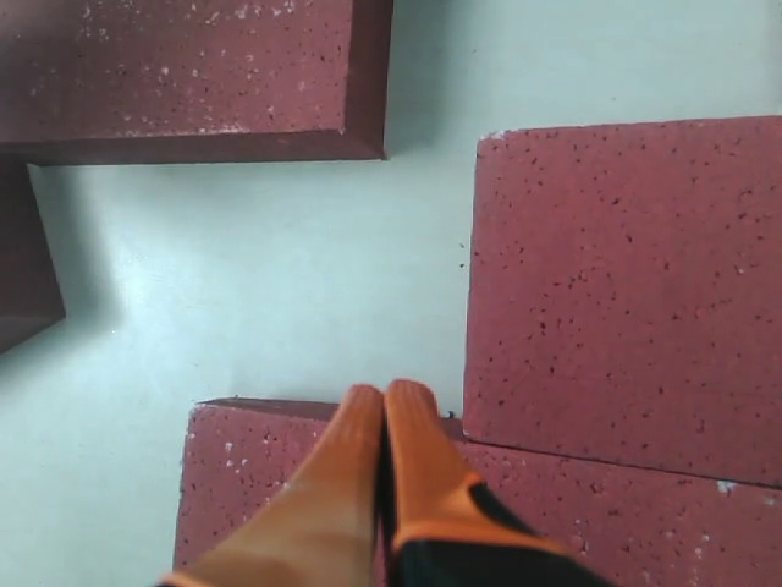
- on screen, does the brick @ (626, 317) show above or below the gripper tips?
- Above
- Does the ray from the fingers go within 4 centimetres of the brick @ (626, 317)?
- No
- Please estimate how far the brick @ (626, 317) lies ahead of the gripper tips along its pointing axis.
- 8.7 centimetres
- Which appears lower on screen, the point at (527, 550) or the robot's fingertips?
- The point at (527, 550)
